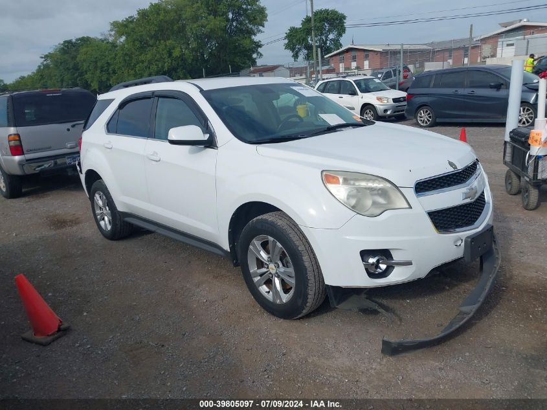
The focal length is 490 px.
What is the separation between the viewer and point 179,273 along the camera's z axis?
4969mm

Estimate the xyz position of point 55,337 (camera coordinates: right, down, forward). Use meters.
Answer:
(-1.72, 1.04, 3.87)

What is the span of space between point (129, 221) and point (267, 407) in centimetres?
323

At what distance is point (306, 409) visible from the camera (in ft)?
9.33

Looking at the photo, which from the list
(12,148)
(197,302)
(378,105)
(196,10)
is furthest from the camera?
(196,10)

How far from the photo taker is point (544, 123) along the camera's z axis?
18.3ft

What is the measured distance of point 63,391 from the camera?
321 centimetres

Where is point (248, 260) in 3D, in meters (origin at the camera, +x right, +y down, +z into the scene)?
(-0.20, 0.44, 3.89)

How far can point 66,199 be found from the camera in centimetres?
897

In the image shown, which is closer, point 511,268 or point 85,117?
point 511,268

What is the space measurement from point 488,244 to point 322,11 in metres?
76.6

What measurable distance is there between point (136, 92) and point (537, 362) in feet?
14.5

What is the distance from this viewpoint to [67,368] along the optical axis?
136 inches

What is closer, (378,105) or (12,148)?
(12,148)

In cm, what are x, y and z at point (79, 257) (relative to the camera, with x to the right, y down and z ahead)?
(-227, 62, 575)

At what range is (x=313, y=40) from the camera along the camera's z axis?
34844mm

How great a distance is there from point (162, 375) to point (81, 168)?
3.75 metres

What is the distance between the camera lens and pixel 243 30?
197 feet

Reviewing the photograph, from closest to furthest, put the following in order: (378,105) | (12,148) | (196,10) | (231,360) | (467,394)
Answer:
1. (467,394)
2. (231,360)
3. (12,148)
4. (378,105)
5. (196,10)

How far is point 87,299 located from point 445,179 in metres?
3.33

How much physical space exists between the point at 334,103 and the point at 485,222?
2.10 metres

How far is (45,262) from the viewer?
5.71 m

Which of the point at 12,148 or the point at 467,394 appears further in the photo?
the point at 12,148
